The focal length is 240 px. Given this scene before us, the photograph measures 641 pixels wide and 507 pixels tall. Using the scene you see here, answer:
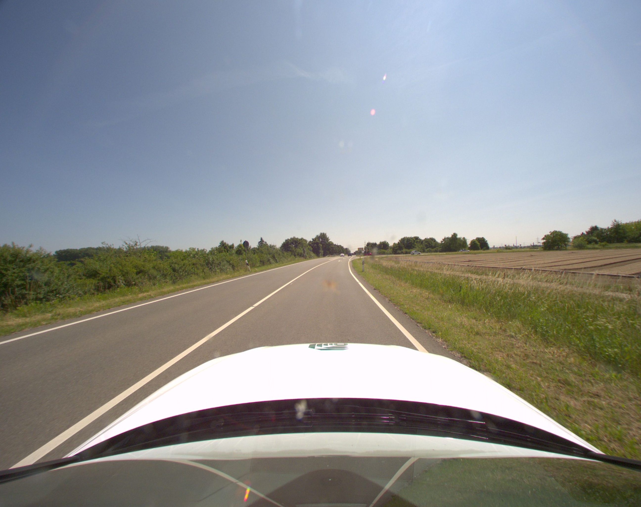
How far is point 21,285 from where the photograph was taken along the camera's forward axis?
7856mm

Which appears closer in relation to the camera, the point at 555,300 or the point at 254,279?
the point at 555,300

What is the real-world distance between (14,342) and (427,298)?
979 cm

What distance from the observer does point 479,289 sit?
7.52m

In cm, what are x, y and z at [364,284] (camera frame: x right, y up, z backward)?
(197, -156, -1184)

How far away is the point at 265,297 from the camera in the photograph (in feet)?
27.2

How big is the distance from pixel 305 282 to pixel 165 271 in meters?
8.10

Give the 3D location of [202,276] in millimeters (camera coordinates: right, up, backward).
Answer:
(-8041, -1575, -15742)

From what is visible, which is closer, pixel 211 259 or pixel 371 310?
pixel 371 310

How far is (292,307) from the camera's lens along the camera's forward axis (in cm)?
693

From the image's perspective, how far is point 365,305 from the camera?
699cm

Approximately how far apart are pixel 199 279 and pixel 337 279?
876 cm

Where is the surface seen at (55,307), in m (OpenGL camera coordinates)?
(-8.01, -1.63, -7.12)

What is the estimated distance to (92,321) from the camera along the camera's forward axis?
18.2 feet

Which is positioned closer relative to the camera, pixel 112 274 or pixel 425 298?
pixel 425 298

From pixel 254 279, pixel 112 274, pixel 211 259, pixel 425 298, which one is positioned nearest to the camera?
pixel 425 298

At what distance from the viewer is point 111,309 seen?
6739 mm

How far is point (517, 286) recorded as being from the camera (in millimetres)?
6384

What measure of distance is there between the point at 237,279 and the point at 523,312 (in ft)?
44.8

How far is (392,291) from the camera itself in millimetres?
9680

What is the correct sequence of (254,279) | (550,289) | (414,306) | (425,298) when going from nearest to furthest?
(550,289) < (414,306) < (425,298) < (254,279)

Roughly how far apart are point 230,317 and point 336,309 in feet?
8.94

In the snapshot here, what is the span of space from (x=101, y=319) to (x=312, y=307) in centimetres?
512
